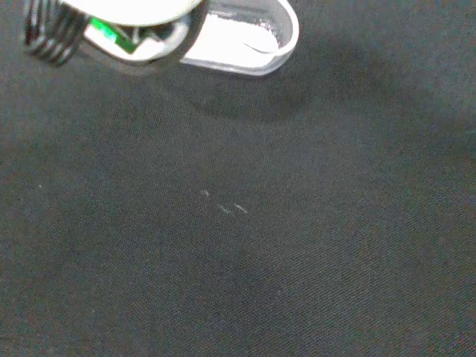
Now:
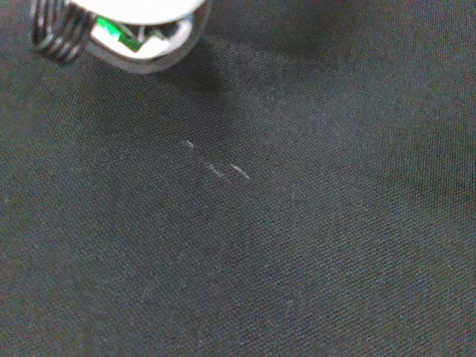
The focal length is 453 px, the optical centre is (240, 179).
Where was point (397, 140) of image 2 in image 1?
[349, 176]
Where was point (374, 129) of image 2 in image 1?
[332, 170]
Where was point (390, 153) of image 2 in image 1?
[344, 186]
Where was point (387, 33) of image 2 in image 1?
[340, 98]
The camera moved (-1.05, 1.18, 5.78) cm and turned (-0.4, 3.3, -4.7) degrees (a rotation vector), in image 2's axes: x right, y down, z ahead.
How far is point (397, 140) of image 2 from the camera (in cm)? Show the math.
Same point in image 1: (349, 176)
Lens distortion: small
Without the rotation = (349, 176) rotated by (0.4, -3.3, 4.7) degrees = (322, 181)
Disparity in x = 322 - 397 = -75 px
Pixels from centre = 322 - 240 = 82 px
Depth = (focal length * move right - pixels from centre * move ahead) / disparity = (453 * (-1.05) - 82 * 5.78) / (-75) = (-475.65 - 473.96) / (-75) = -949.61 / (-75) = 12.7 cm
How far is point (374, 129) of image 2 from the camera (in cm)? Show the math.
Same point in image 1: (332, 170)
Lens distortion: small
Without the rotation = (332, 170) rotated by (0.4, -3.3, 4.7) degrees = (306, 173)
Disparity in x = 306 - 374 = -68 px
Pixels from centre = 306 - 240 = 66 px
Depth = (focal length * move right - pixels from centre * move ahead) / disparity = (453 * (-1.05) - 66 * 5.78) / (-68) = (-475.65 - 381.48) / (-68) = -857.13 / (-68) = 12.6 cm
